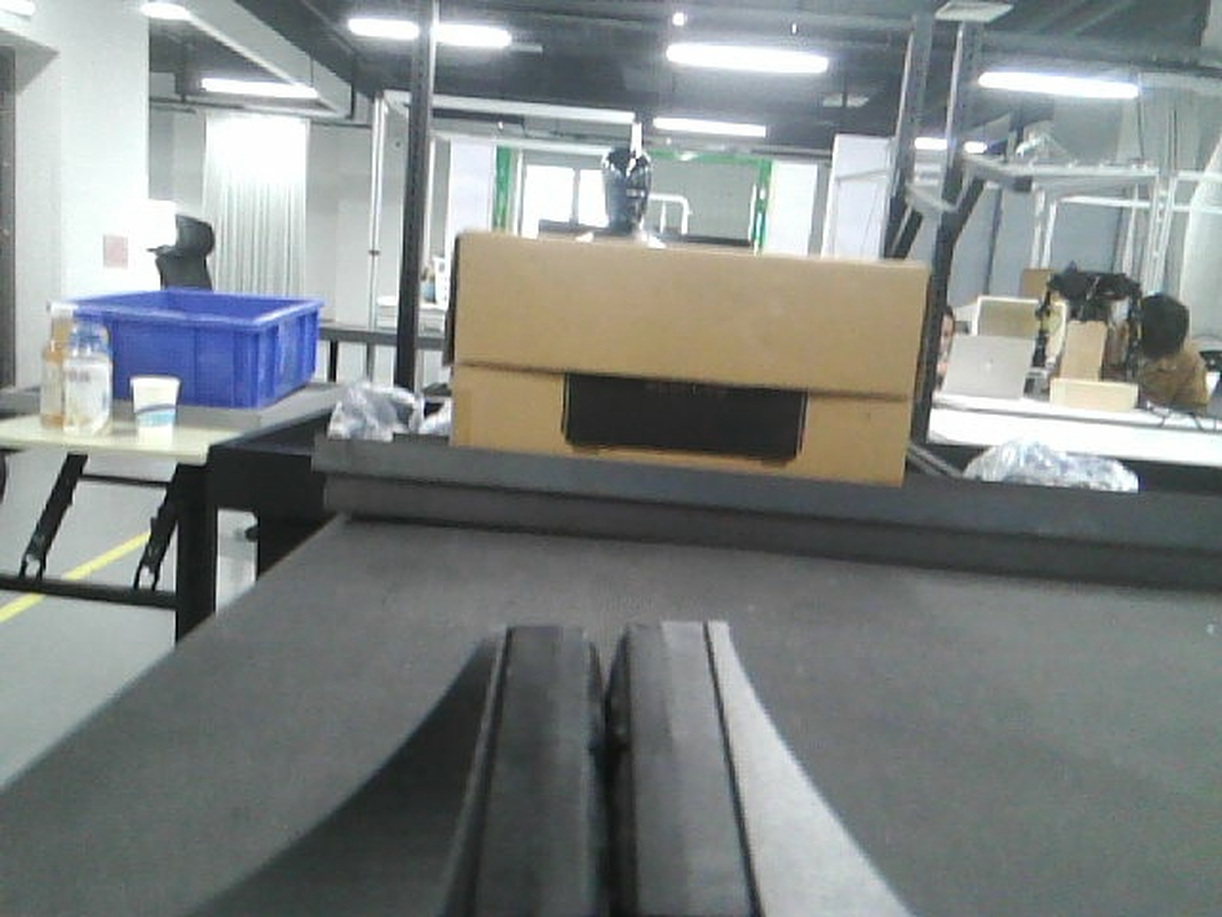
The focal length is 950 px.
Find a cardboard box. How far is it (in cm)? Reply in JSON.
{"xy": [707, 358], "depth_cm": 93.1}
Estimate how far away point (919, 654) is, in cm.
70.5
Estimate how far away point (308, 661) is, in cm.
62.2
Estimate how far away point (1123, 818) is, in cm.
50.5
